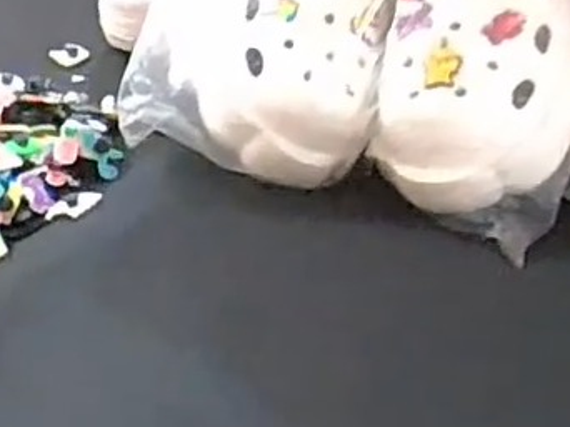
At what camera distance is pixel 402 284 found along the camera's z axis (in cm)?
67.3

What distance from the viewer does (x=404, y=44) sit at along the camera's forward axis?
63.8 cm

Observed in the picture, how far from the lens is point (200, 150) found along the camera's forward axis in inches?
26.69

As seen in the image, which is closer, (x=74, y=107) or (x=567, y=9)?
(x=567, y=9)

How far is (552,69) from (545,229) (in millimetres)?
101

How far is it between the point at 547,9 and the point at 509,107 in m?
0.077

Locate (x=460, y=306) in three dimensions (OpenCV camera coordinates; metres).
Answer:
(0.111, 0.059, 0.653)

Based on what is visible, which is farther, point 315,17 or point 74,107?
point 74,107

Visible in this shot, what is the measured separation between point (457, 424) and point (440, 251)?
11.1cm

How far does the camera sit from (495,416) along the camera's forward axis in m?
0.648

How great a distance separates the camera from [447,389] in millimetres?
656

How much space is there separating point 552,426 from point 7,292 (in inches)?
13.66

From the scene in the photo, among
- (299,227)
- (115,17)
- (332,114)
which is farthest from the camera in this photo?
(115,17)

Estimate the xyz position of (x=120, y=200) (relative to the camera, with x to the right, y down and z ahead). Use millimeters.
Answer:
(-112, -9, 668)

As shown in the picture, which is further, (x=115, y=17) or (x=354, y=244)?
(x=115, y=17)

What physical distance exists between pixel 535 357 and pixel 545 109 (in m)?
0.155

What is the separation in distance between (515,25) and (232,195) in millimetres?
217

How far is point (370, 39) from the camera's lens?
2.144 feet

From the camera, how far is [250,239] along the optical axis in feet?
2.290

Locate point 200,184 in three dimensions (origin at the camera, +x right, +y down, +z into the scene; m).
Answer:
(-0.060, -0.021, 0.698)

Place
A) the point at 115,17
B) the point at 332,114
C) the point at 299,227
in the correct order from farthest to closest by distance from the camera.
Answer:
the point at 115,17 > the point at 299,227 > the point at 332,114

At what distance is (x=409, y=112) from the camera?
0.626m

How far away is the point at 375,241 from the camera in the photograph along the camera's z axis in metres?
0.680
